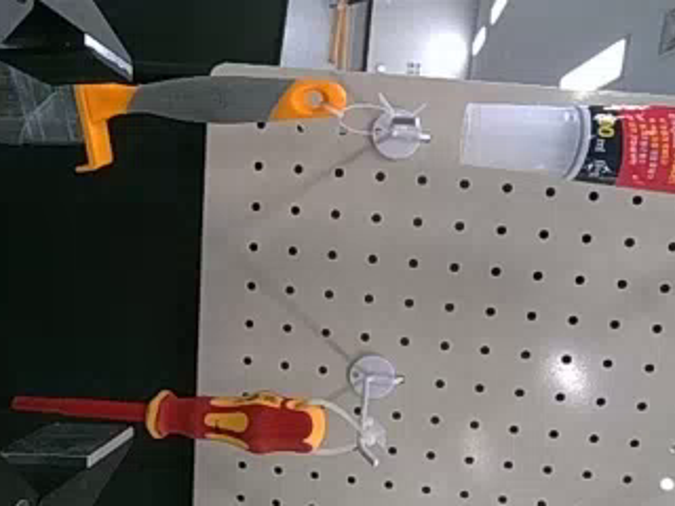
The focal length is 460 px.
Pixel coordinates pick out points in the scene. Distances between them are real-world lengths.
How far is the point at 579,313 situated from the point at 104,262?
364 mm

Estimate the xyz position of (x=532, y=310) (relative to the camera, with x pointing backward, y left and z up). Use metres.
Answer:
(-0.318, -0.139, -0.041)

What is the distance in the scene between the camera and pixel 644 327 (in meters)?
0.31

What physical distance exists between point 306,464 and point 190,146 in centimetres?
25.9

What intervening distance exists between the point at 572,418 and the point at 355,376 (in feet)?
0.53

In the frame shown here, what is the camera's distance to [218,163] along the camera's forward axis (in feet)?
1.09

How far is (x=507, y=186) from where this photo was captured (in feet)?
1.02

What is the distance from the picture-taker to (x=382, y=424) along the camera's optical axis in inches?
13.46

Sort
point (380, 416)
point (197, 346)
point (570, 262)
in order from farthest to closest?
point (197, 346) → point (380, 416) → point (570, 262)

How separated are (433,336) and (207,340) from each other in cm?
16.9

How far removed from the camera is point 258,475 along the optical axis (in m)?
0.36

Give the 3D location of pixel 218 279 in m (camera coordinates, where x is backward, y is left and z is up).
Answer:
(-0.344, 0.088, -0.020)

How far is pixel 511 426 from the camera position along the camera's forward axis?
13.01 inches

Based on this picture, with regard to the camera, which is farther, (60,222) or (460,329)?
(60,222)

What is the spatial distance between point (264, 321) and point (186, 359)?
8.3cm

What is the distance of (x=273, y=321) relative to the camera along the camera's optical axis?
1.123ft

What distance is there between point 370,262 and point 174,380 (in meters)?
0.19

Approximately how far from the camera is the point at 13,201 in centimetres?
37.5

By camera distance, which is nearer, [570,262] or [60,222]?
[570,262]

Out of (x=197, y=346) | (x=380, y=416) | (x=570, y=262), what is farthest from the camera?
(x=197, y=346)

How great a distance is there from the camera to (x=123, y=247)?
1.215 ft

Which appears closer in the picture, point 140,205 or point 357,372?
point 357,372

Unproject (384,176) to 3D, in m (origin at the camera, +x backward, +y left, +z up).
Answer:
(-0.319, -0.033, 0.054)
